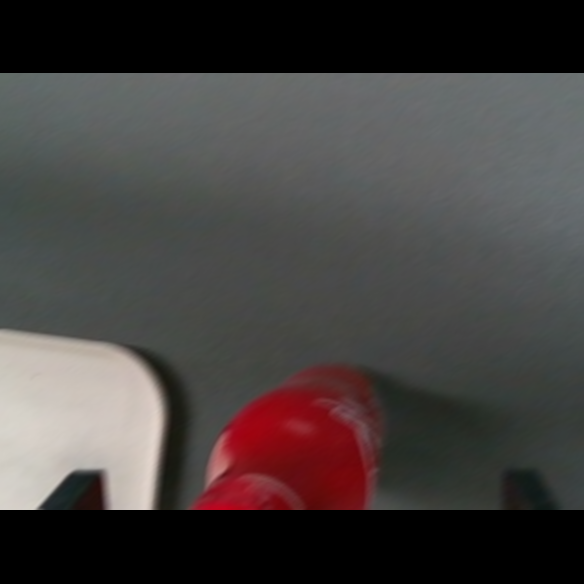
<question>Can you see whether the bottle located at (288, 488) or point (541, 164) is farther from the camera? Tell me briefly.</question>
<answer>My answer is point (541, 164).</answer>
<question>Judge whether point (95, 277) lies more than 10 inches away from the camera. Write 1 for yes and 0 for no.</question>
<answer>1</answer>
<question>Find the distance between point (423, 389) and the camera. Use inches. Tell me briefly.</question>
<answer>It's 12.2 inches away.</answer>
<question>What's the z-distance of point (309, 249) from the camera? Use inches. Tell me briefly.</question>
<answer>12.6 inches or so.</answer>
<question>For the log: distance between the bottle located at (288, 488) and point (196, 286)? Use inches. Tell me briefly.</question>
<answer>It's about 7.0 inches.</answer>
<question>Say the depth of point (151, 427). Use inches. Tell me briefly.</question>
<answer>I'd estimate 12.9 inches.</answer>
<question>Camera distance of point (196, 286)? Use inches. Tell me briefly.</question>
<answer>I'd estimate 12.9 inches.</answer>
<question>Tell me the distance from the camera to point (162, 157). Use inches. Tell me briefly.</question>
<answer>13.1 inches.</answer>
